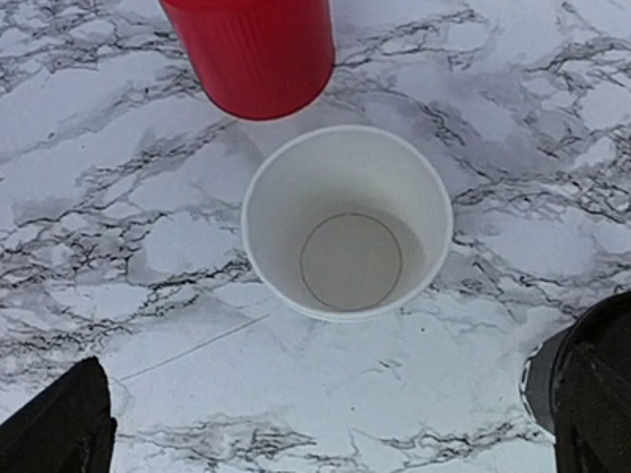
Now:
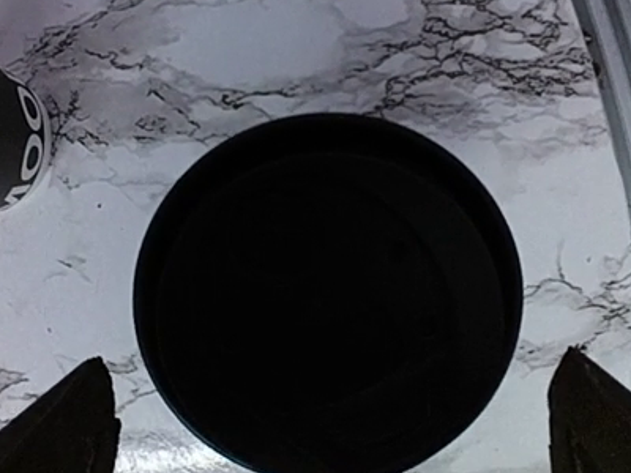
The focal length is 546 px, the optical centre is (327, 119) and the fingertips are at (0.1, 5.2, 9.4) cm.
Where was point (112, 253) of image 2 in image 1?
[423, 364]
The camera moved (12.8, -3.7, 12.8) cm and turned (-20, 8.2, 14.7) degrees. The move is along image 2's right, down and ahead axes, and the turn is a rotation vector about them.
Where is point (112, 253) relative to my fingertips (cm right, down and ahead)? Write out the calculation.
Match in image 1: (423, 364)
Lens distortion: too large to triangulate
Estimated depth ≈ 22.1 cm
Right of the camera ≈ -9.4 cm
Down from the camera ≈ 5.8 cm
From the fingertips = (right, down, depth) − fingertips = (-9.4, 5.8, 22.1) − (0.1, 5.2, 9.4) = (-9.5, 0.6, 12.7) cm
Between the fingers? no
